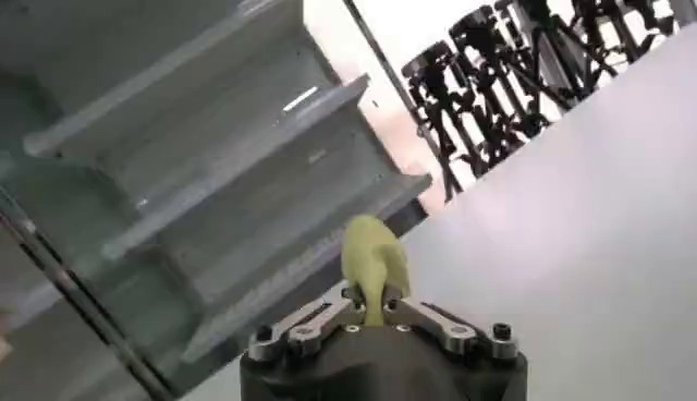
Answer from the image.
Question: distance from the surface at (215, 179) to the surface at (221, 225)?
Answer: 0.41 metres

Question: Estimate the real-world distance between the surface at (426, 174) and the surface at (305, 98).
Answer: 0.61 metres

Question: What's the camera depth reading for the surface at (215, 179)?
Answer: 0.99 metres

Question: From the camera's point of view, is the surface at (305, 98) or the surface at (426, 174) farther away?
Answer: the surface at (305, 98)

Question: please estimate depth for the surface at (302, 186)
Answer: 1.40 metres

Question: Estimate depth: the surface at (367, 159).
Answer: 1.44 metres

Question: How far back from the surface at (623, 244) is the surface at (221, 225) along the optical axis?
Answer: 1.05 metres

